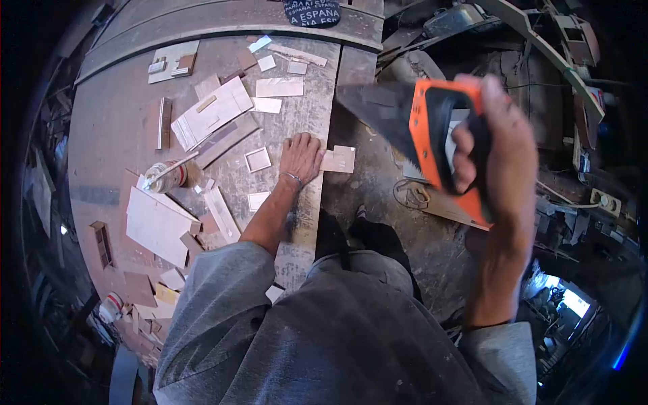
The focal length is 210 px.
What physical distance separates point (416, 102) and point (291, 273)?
0.59 meters

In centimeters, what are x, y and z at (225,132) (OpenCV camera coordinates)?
(-28.9, -20.1, 46.1)

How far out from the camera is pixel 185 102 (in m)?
0.41

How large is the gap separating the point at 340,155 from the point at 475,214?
45.1 centimetres

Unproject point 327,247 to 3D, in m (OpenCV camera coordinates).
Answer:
(-0.062, 0.276, 1.504)

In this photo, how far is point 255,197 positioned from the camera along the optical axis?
0.53 m

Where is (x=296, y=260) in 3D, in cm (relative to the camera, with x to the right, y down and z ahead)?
(-12.1, 15.7, 62.5)

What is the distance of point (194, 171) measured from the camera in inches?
18.89

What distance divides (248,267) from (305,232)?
345mm

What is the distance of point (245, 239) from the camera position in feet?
1.06

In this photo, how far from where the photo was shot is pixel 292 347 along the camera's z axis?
16.9cm

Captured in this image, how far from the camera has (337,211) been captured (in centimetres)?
142.2

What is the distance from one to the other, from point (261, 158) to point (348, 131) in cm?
97.0

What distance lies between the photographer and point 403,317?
26.0 centimetres

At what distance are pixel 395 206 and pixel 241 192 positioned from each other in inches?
47.50

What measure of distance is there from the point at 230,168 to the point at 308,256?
1.153ft

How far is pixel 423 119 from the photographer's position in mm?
203

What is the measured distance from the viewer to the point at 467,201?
15.9 cm
